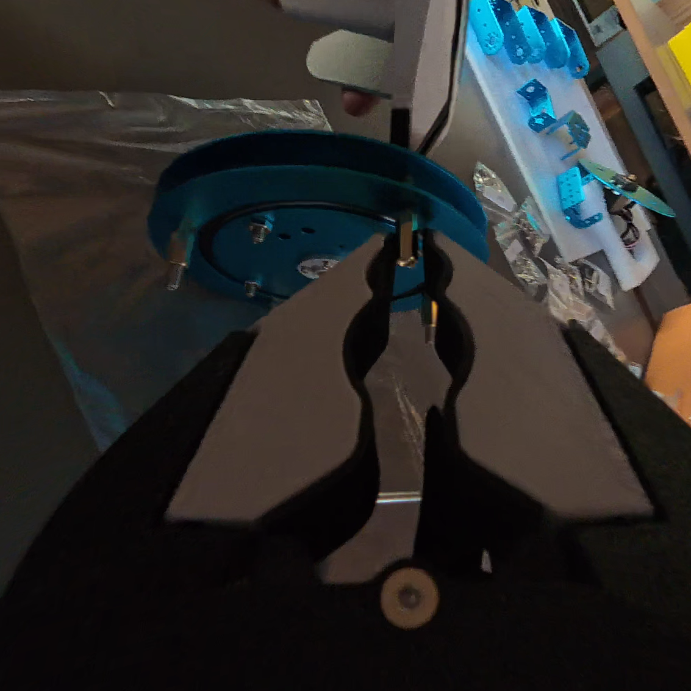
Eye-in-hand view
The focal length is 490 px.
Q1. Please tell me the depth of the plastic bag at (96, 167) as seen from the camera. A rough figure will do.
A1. Roughly 21 centimeters

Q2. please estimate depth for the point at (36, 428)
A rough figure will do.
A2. Roughly 18 centimeters

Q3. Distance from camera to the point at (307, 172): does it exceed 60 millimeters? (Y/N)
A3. Y

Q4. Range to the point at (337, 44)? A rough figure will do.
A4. Roughly 18 centimeters

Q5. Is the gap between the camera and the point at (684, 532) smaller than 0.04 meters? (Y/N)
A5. N

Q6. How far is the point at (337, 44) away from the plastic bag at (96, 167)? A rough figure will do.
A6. Roughly 11 centimeters

